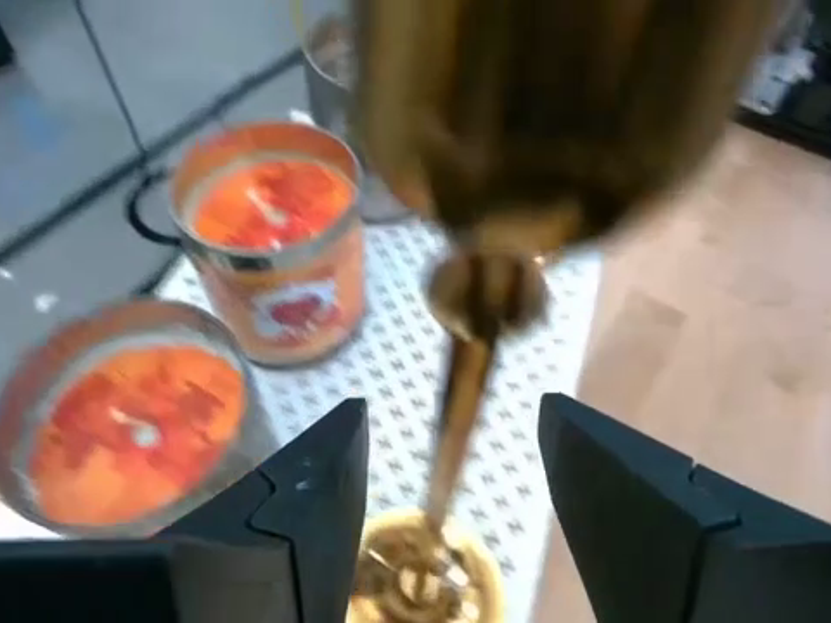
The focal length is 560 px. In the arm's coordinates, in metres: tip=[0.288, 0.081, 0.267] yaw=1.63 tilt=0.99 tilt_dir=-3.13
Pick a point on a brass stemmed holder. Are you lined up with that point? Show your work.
Brass stemmed holder: at (425, 573)
Spot straight below the gripper: (449, 414)
Offset right in the image ≈ 0.008 m (measured parallel to the ground, though from here the point appears left of the landing spot)
Offset up in the image ≈ -0.002 m
Image right, in the arm's axes = (cos(yaw), sin(yaw)) = (cos(1.63), sin(1.63)) = (-0.059, 0.998)
Image up, in the arm's axes = (-sin(yaw), cos(yaw)) = (-0.998, -0.059)
Move = offset right × image right + offset up × image up = 0.008 × (-0.059, 0.998) + (-0.002) × (-0.998, -0.059) = (0.002, 0.008) m
New position = tip + move = (0.288, 0.081) + (0.002, 0.008) = (0.290, 0.089) m
Length of the move = √(0.002² + 0.008²) = 0.008 m
Lined up (within 0.02 m)? 0.008 < 0.02, so yes
